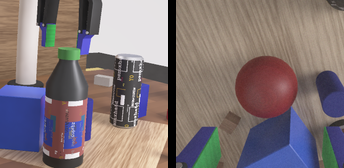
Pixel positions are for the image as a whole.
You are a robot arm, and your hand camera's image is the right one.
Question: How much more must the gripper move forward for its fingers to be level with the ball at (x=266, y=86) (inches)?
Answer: 2.9

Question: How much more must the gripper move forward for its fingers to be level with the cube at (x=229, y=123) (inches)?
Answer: 5.0

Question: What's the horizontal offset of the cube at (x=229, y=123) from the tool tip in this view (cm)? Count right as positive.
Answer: -6.6

